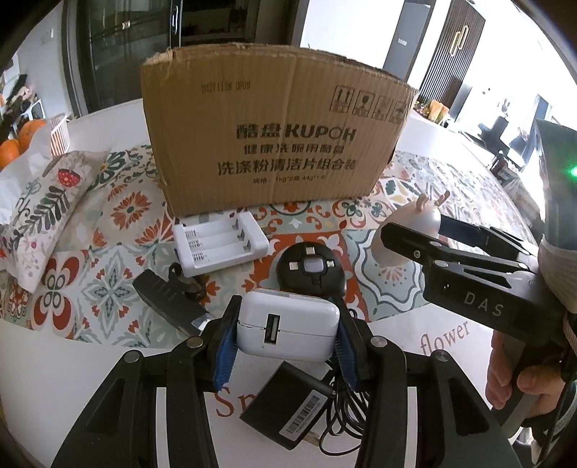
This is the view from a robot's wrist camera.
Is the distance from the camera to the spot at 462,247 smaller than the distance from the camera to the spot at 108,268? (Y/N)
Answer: N.
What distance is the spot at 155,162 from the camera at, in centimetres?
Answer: 14.6 centimetres.
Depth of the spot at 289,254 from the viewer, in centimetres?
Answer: 17.7 centimetres.
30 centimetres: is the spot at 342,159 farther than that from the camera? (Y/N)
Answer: N.
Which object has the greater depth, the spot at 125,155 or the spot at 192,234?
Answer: The spot at 125,155.
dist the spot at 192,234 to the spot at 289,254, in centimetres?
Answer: 8.4 centimetres.
